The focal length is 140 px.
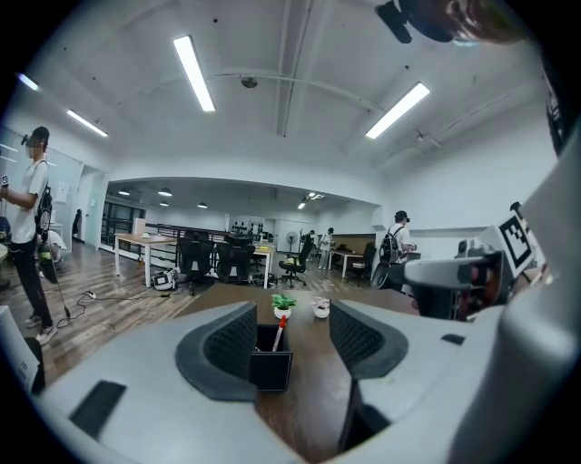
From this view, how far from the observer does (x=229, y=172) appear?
2.662 meters

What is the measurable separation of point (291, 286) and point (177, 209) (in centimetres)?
462.1

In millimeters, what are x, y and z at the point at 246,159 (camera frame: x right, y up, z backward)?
(-1010, 1625, -2718)

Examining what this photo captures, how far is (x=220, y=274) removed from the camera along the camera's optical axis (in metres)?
1.791

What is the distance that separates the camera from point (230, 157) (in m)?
2.667

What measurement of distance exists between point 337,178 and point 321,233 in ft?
7.247

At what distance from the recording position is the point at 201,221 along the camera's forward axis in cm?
418.5

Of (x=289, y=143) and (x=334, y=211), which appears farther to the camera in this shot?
(x=334, y=211)

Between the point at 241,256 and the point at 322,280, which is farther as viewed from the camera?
the point at 322,280

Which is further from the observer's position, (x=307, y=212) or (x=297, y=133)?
(x=307, y=212)

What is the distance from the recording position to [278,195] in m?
4.600

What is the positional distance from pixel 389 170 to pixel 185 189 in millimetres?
6260

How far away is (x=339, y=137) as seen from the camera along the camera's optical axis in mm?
2649

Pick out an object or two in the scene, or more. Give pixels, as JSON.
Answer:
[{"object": "pen holder", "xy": [272, 368]}]

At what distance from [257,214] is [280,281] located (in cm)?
241.5

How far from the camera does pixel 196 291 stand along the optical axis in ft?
6.075

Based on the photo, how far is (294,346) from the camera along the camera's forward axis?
13.11 inches

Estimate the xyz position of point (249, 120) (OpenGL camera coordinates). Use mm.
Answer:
(-959, 2511, -2460)
